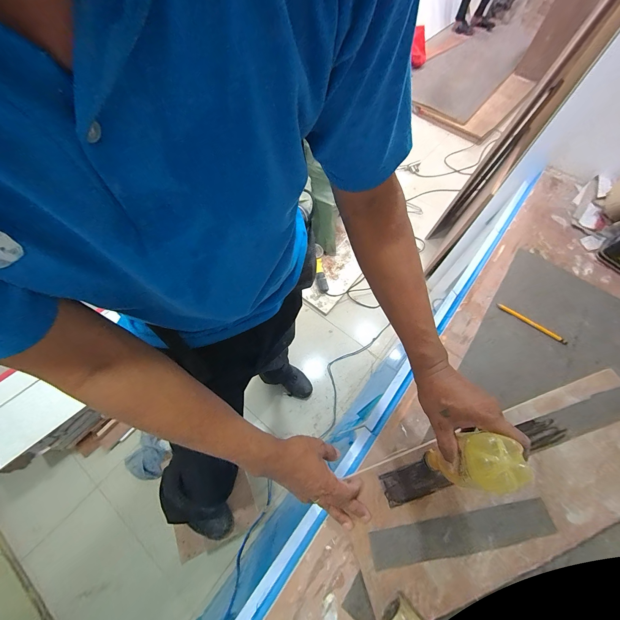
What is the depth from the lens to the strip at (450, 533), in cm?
41.4
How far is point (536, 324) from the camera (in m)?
0.596
